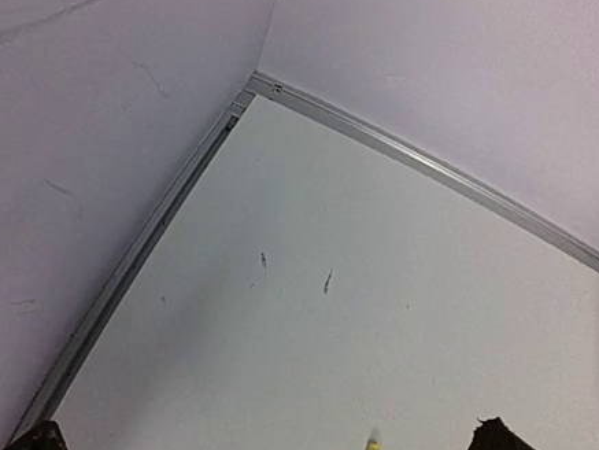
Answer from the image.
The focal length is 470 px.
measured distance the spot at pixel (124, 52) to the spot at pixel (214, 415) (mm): 270
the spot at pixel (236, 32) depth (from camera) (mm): 421
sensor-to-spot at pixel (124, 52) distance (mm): 237
